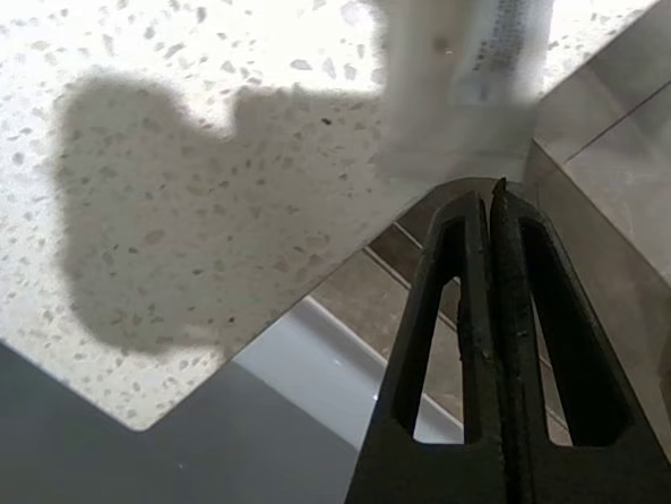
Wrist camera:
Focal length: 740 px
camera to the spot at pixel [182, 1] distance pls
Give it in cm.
19.1 cm

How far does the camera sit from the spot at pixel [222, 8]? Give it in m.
0.191 m

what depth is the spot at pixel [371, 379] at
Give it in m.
0.556 m

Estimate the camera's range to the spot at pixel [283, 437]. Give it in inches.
23.1 in

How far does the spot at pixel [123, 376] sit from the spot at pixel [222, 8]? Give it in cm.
13.6 cm

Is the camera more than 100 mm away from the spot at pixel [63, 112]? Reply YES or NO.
YES

